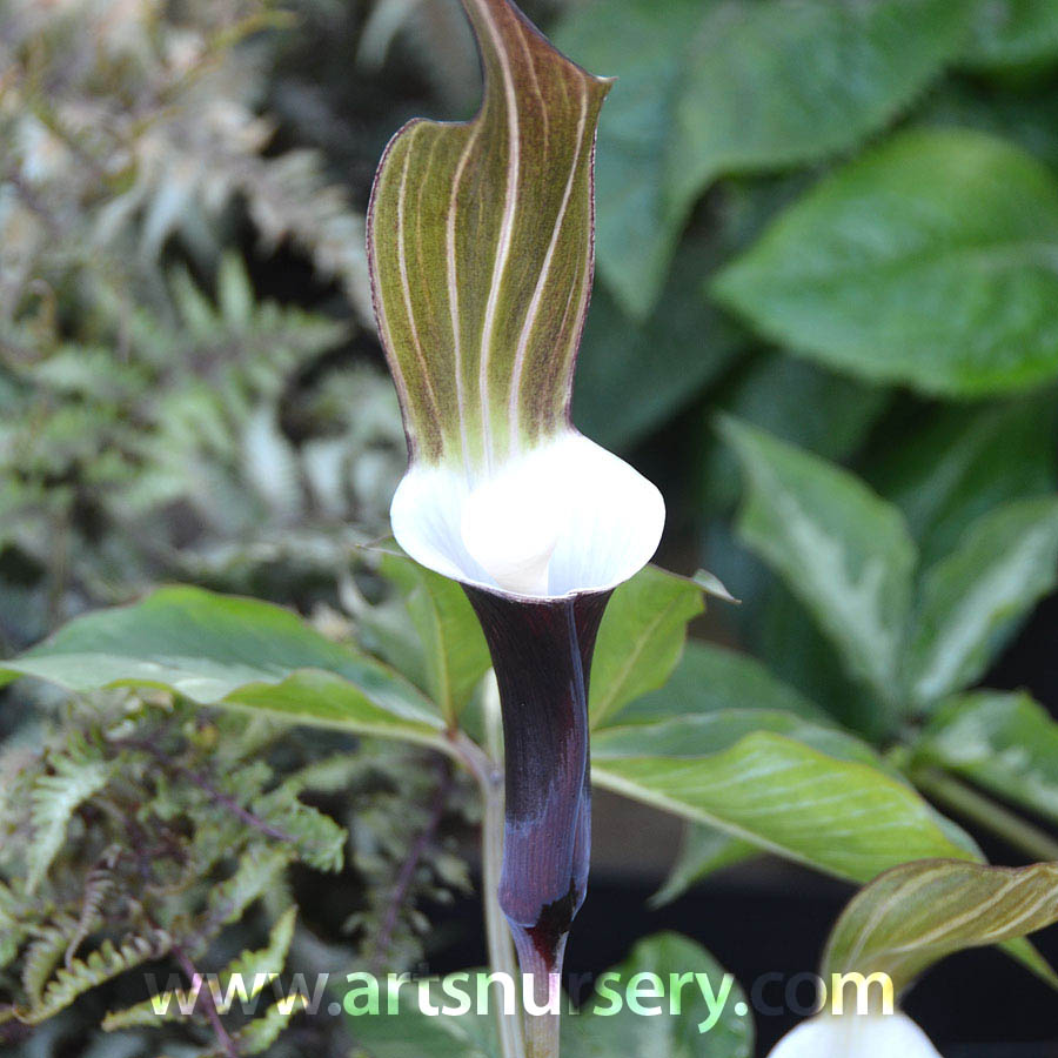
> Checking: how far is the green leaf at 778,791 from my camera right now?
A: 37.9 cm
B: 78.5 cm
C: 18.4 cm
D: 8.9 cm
A
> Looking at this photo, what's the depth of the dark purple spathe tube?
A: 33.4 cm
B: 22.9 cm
A
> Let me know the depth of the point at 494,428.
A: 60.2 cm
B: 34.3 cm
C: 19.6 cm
B
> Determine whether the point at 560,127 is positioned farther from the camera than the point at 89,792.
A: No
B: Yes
A
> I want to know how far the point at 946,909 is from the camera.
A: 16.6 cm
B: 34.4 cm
B
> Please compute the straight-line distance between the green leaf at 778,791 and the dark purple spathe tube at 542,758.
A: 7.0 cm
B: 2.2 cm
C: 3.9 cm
A
